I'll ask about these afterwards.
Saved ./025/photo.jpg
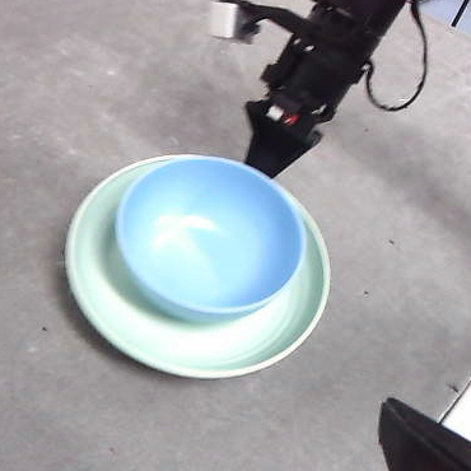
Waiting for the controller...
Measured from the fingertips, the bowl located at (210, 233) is 16.1 inches away.
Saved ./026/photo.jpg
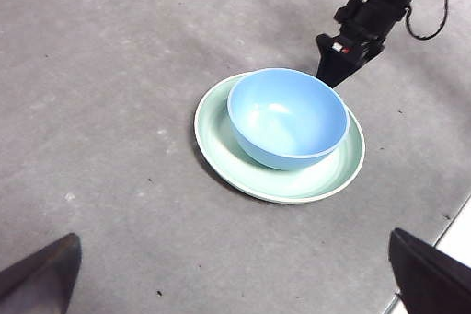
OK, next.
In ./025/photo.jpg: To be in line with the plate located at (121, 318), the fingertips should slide 1.5 inches to the left.
